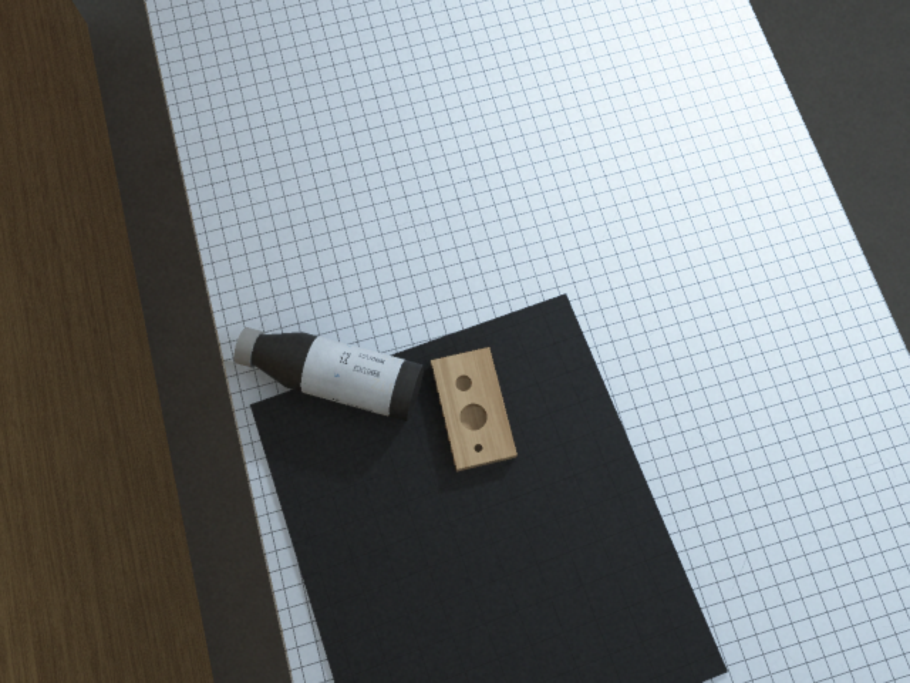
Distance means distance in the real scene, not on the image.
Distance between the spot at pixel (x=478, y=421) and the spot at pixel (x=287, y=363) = 0.156 m
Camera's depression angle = 74°
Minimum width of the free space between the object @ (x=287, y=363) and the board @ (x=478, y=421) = 0.008 m
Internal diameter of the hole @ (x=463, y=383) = 0.013 m
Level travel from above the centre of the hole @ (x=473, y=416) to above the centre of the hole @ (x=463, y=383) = 0.028 m
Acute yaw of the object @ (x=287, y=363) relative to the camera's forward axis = 76°
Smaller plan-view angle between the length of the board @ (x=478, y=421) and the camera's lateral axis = 77°
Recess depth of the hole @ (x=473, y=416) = 0.011 m
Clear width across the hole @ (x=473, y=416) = 0.021 m
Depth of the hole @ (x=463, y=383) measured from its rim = 0.008 m
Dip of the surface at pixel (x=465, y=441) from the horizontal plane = 1°
